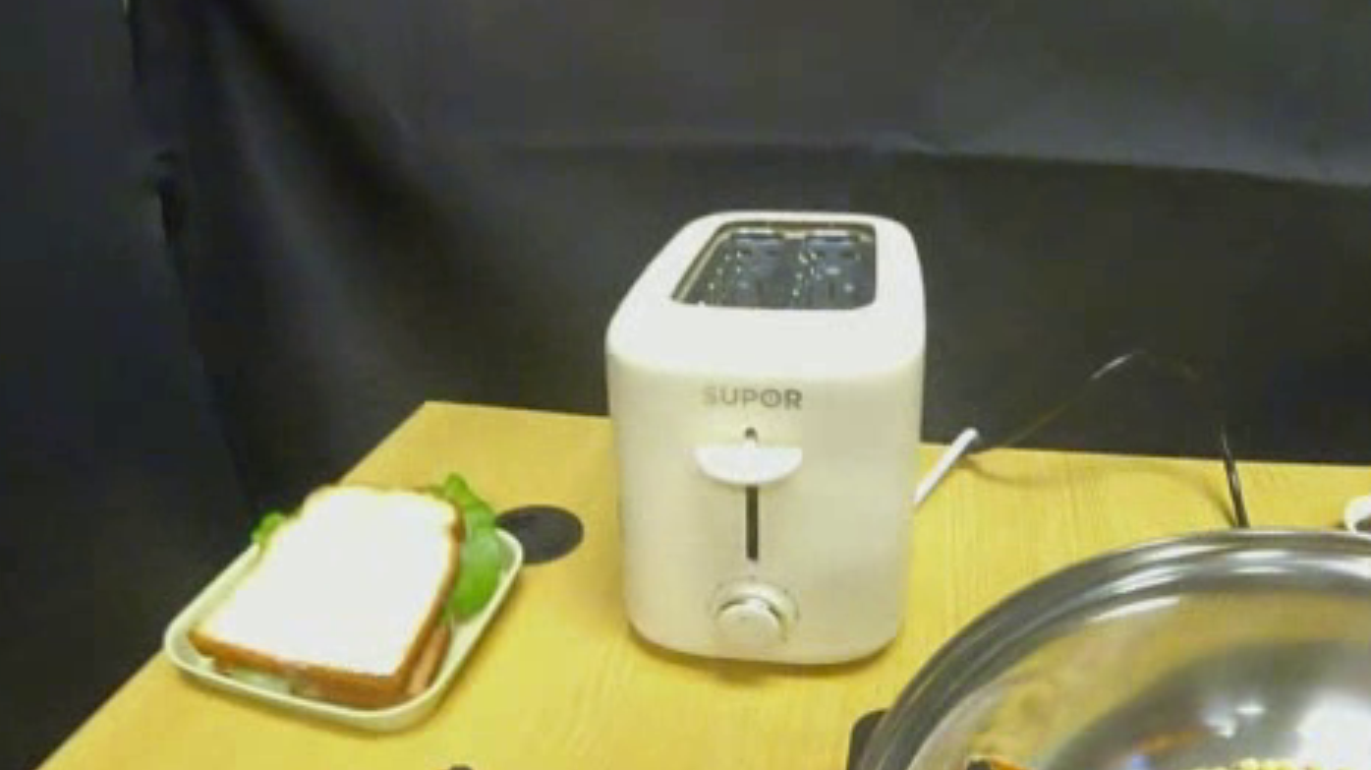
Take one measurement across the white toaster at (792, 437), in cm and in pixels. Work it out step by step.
Actual size ≈ 10.9 cm
Edge pixels: (613, 429), (919, 443)
Size in the image = sqrt((919 - 613)^2 + (443 - 429)^2) = 306 px
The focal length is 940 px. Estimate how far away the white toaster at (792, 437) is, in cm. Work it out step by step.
Distance from the camera = focal length * actual size / size in the image = 940 * 10.9 / 306 = 33.5 cm
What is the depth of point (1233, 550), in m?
0.254
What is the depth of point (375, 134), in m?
0.595
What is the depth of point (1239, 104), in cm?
55.3
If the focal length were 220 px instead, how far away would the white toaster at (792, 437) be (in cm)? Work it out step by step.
Distance from the camera = focal length * actual size / size in the image = 220 * 10.9 / 306 = 7.8 cm
